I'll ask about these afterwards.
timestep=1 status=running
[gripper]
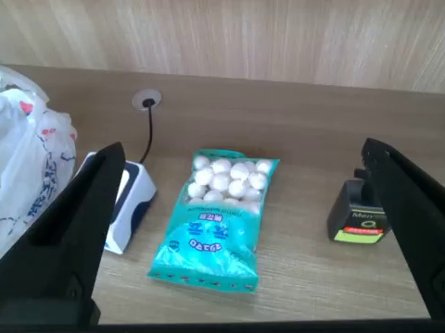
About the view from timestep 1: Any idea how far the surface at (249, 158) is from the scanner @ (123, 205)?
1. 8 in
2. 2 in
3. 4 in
1
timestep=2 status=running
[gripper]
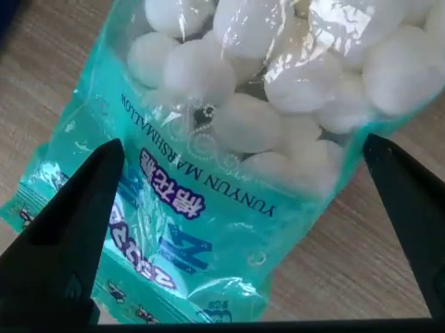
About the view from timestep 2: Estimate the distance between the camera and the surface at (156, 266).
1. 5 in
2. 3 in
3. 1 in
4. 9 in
1
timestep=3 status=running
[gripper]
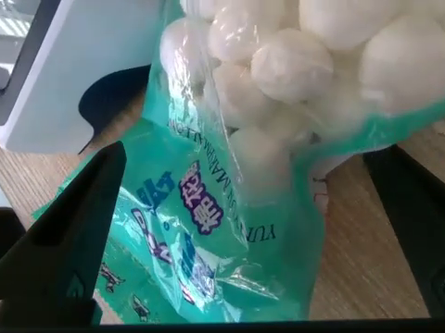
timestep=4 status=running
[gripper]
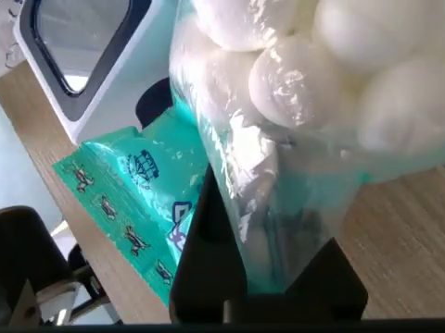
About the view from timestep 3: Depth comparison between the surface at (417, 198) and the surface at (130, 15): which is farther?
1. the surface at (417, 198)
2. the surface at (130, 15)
2
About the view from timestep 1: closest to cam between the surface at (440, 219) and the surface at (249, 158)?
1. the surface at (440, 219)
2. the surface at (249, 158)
1
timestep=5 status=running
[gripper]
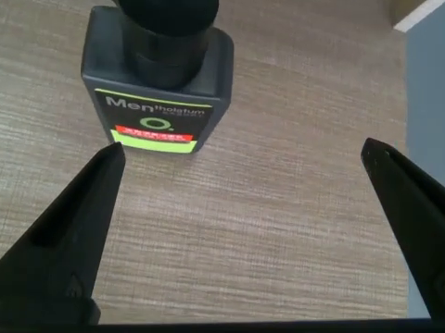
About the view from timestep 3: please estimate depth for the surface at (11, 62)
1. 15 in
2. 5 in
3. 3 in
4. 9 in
2
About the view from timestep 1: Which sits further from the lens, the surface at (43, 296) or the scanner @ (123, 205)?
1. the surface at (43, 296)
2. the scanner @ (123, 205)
2
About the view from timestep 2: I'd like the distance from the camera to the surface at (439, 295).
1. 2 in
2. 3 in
2
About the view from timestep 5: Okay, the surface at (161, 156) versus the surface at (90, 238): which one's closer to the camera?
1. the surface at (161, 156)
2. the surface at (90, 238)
2
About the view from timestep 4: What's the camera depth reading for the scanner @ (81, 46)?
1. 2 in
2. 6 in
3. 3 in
2
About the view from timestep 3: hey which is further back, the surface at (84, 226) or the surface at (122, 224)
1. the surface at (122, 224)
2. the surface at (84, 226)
1
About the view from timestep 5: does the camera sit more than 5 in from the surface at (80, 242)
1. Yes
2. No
2
